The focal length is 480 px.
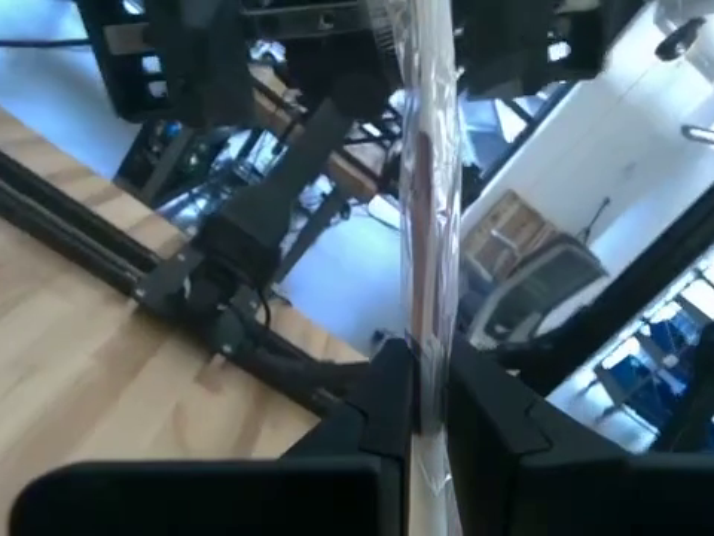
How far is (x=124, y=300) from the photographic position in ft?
1.736

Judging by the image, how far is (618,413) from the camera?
4274mm

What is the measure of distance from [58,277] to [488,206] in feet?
15.763

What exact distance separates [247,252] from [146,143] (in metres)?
1.957

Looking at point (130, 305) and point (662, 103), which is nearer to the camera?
point (130, 305)

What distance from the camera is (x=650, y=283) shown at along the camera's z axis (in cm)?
48.5

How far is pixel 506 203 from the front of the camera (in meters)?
4.815

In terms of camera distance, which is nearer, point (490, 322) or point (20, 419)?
point (20, 419)

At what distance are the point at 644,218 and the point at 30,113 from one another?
4.585m

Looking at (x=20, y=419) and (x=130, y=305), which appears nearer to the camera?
(x=20, y=419)

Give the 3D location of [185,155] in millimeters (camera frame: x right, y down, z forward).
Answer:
(-628, -412, 1807)

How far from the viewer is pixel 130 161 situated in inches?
86.59

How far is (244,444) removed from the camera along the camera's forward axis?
47.7 centimetres

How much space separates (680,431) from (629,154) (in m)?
4.416

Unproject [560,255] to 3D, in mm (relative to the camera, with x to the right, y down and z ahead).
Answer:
(962, -59, 2223)

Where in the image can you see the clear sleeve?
(429, 177)

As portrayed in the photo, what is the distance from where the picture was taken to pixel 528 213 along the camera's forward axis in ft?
15.528

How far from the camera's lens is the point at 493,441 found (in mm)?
63
